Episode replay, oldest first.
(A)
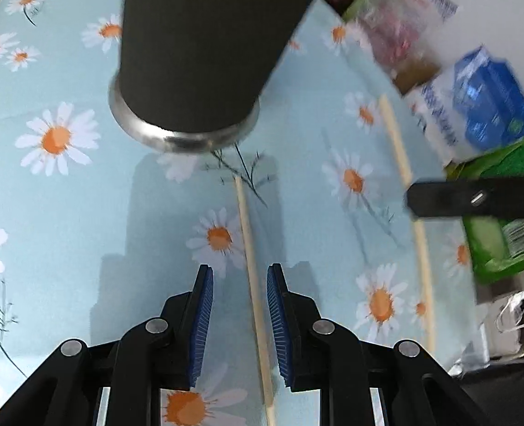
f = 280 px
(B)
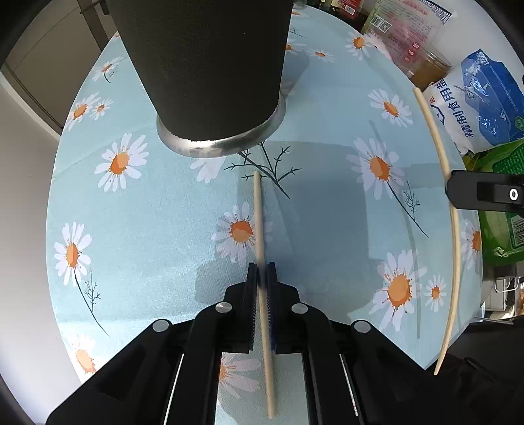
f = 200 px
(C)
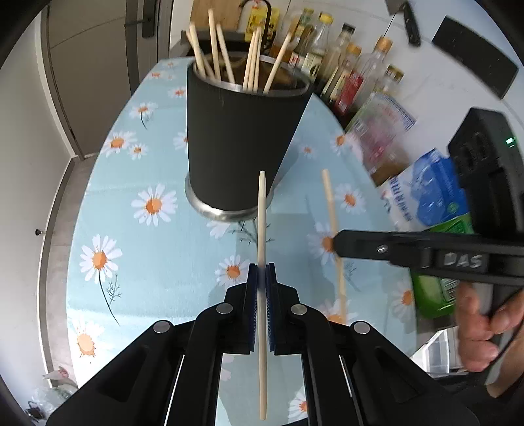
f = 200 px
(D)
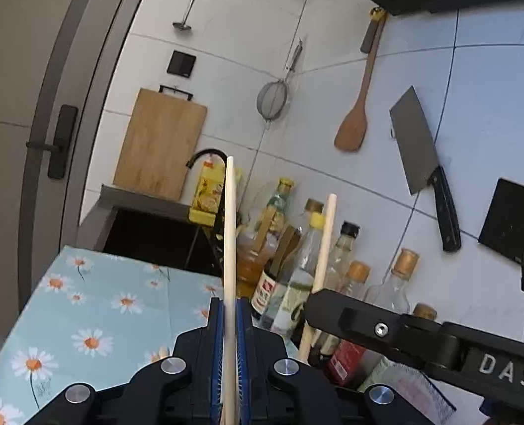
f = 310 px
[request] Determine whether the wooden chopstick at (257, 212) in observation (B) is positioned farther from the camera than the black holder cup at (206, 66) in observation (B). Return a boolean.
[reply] True
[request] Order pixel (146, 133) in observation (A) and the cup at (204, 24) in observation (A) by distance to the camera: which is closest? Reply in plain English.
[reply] Closer: the cup at (204, 24) in observation (A)
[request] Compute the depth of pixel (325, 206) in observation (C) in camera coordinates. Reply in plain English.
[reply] 29.2 cm.
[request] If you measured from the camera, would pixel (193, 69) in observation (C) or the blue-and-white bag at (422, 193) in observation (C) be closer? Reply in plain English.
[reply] Pixel (193, 69) in observation (C), by the look of it.
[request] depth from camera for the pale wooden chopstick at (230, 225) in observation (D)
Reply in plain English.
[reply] 13.9 cm from the camera.
